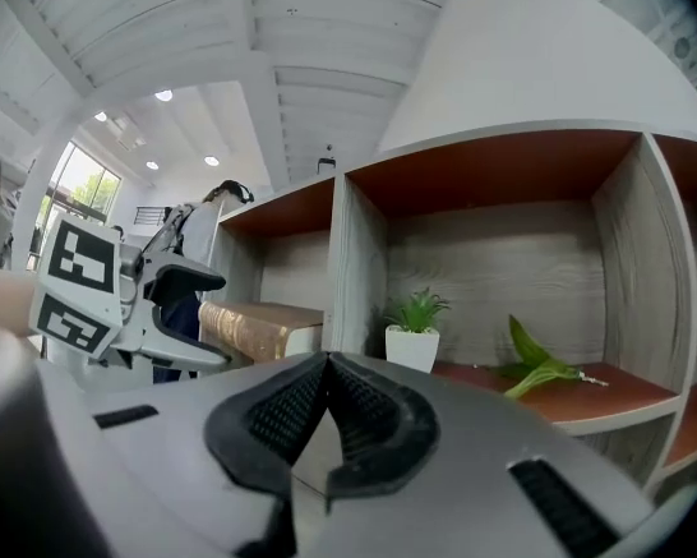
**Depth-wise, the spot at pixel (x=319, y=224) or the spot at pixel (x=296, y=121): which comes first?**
The spot at pixel (x=319, y=224)

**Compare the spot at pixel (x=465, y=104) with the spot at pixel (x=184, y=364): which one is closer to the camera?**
The spot at pixel (x=184, y=364)

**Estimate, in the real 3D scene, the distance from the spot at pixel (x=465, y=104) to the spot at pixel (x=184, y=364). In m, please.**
Approximately 1.157m

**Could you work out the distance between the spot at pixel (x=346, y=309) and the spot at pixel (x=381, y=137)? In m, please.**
Approximately 2.325m

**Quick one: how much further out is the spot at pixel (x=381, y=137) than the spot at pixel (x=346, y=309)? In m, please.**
Approximately 1.636m

